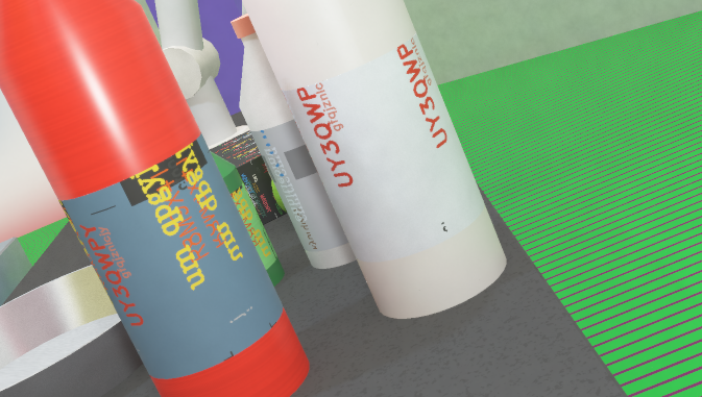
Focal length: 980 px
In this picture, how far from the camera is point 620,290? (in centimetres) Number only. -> 200.7
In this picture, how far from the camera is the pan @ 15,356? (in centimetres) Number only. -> 83.7
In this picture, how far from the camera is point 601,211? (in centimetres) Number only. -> 243.0
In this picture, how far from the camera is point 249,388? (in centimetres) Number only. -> 54.9
